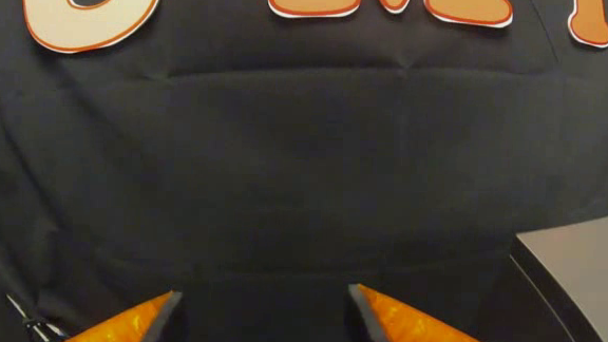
Q1. closest to cam between the point at x=403, y=276 and the black cloth wall at x=260, y=169?
A1. black cloth wall at x=260, y=169

Q2. nearer the camera? the point at x=518, y=201 or the point at x=234, y=7
A2. point at x=234, y=7

Q3. Which one is more distant from the lens: the point at x=513, y=64 or the point at x=526, y=223?
A3. point at x=526, y=223

Q4. What depth does the camera see the point at x=21, y=234 at? [centimeters] Leave out the unit.
A4. 52.6

Q5. How far back from the lens is the point at x=438, y=206? [centimeters] Leave out the unit.
A5. 49.4

Q6. The point at x=234, y=7 from the black cloth wall at x=260, y=169, distance? [centimeters] Leave out the unit.
A6. 24.4

Q7. Quick check: how far is the point at x=21, y=234 from the point at x=518, y=201? [centimeters] Leave out the unit.
A7. 94.3

